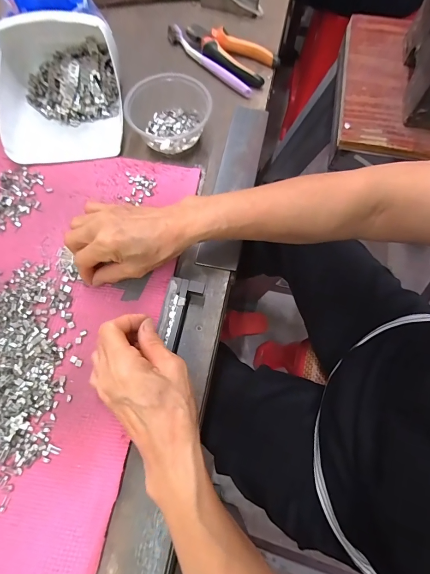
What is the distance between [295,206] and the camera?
1.035 ft

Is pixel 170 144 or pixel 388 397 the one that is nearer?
pixel 388 397

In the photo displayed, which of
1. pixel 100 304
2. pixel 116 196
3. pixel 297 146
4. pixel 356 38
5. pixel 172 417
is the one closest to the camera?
pixel 172 417

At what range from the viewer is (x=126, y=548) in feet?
0.93

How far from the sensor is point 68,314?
1.125ft

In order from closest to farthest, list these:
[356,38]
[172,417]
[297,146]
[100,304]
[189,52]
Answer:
[172,417], [100,304], [189,52], [356,38], [297,146]

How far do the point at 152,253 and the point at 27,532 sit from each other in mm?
271

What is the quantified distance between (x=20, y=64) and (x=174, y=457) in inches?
20.99

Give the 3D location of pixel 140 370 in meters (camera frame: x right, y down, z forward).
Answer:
(-0.058, 0.064, 0.242)

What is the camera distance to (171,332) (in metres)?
0.32

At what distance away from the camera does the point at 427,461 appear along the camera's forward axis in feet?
0.74

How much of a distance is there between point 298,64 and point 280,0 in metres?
0.87

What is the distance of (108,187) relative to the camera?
40.0cm

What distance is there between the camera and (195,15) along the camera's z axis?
0.53 m

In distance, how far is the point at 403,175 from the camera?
30.1 cm

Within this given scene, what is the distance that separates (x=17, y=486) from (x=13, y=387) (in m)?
0.09

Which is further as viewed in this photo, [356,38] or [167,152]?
[356,38]

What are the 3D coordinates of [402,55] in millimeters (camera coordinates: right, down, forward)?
(319, -393, 536)

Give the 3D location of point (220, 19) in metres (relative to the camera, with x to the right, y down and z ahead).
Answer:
(0.010, -0.448, 0.529)

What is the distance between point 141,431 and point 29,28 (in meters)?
0.49

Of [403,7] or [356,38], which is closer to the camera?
[356,38]

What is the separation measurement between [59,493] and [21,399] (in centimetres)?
9.4

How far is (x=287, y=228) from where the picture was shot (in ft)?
1.08
